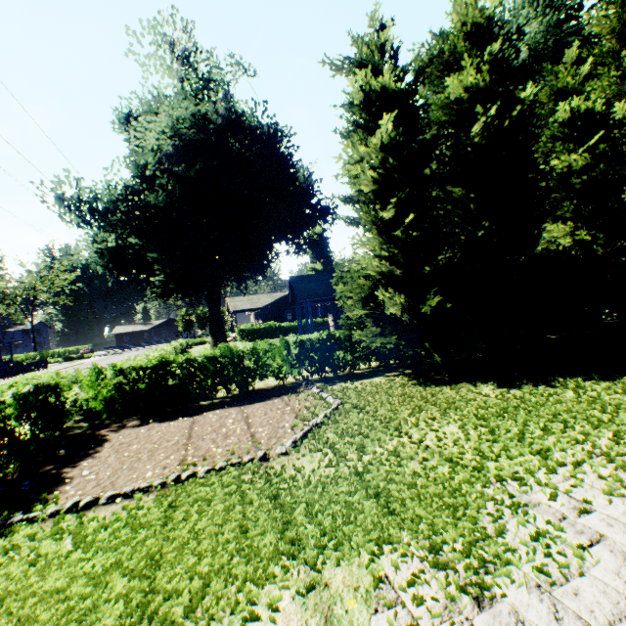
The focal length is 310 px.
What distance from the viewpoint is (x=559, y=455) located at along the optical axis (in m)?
4.59

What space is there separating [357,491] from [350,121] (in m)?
11.5

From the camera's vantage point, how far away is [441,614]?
99.9 inches

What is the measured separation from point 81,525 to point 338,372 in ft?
30.0

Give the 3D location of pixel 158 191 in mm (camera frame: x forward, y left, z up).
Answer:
(21312, 10490, 8292)

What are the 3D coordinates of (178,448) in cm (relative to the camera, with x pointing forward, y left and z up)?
(698, 300, -302)

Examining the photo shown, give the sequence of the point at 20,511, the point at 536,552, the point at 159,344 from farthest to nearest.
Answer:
1. the point at 159,344
2. the point at 20,511
3. the point at 536,552

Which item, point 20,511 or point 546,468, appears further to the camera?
point 20,511

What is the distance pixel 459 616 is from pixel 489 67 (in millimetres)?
14760

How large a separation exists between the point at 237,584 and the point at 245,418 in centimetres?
563

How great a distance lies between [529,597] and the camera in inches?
102

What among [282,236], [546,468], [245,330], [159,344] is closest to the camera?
[546,468]

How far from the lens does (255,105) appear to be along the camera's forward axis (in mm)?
25766

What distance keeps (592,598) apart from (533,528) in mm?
724

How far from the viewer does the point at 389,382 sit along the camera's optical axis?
1012 cm

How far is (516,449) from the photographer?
194 inches

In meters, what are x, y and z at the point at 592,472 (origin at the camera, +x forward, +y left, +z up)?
(4.12, -3.68, -2.11)

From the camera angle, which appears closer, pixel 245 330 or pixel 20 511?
pixel 20 511

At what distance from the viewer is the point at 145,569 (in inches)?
134

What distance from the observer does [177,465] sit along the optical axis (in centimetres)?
611

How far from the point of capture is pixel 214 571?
10.7 feet

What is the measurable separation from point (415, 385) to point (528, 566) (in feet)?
22.0

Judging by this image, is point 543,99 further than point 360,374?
Yes
